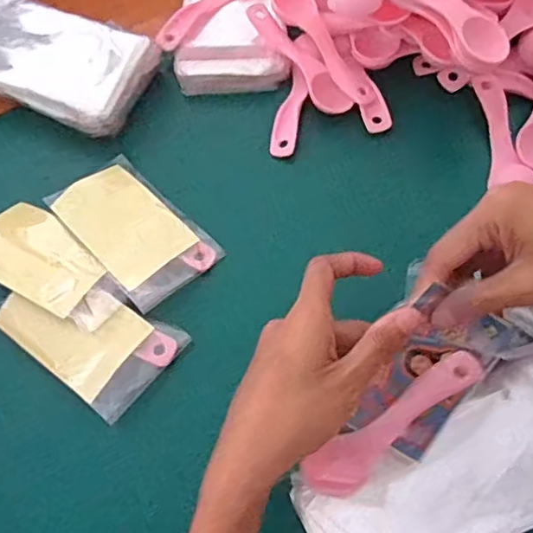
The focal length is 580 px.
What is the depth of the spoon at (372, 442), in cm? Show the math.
Edges: (310, 488), (482, 365)
Physical size across the view ≈ 11.6 cm
Size in pixels = √((482 - 310)² + (488 - 365)²) = 211 px
Distance from the camera = focal length × physical size / size in pixels = 580 × 11.6 / 211 = 31.9 cm
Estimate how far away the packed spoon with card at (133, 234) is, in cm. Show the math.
Edges: (88, 174), (185, 284)
Physical size across the view ≈ 10.3 cm
Size in pixels = √((185 - 88)² + (284 - 174)²) = 147 px
Distance from the camera = focal length × physical size / size in pixels = 580 × 10.3 / 147 = 40.6 cm
